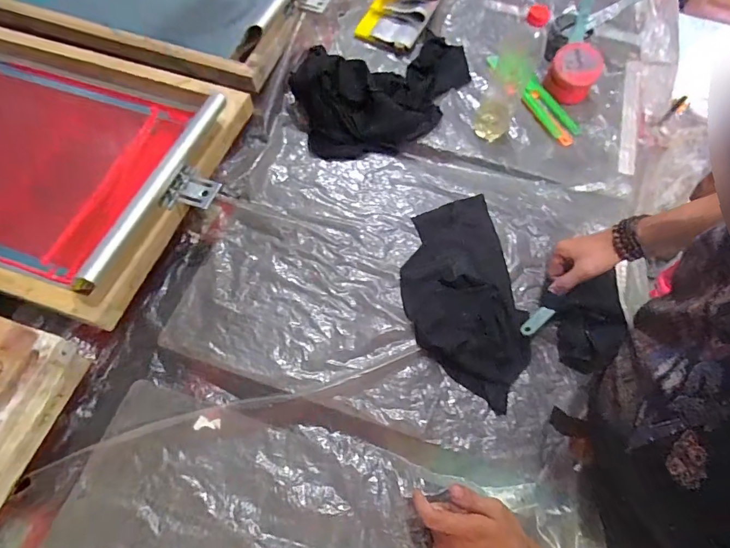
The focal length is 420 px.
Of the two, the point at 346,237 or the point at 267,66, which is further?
the point at 267,66

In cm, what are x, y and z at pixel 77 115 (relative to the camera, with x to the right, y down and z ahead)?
(-51.6, -28.4, 74.6)

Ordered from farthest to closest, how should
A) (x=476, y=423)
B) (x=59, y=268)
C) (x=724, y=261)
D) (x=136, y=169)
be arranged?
(x=136, y=169)
(x=59, y=268)
(x=476, y=423)
(x=724, y=261)

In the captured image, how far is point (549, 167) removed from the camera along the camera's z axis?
778 millimetres

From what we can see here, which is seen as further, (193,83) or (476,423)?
(193,83)

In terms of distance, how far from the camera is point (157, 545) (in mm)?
495

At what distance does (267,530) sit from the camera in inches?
19.92

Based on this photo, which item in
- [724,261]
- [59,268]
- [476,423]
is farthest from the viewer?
[59,268]

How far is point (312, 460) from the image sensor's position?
543 mm

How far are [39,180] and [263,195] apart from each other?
1.409 ft

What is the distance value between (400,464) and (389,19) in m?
0.870

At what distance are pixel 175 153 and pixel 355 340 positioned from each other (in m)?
0.376

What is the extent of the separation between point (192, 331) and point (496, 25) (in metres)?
0.922

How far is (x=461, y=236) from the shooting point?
2.301 ft

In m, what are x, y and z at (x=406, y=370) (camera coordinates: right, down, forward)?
(0.058, 0.137, 0.590)

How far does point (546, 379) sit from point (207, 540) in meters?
0.491

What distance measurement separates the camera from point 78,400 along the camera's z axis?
57.2 centimetres

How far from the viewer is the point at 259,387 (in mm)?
576

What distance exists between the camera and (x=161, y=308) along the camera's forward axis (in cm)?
63.9

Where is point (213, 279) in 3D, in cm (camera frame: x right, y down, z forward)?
(-23.6, 0.9, 64.7)

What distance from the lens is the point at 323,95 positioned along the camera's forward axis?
759 mm

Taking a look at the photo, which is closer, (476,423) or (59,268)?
(476,423)

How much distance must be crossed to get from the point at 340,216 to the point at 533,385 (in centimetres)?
39.8
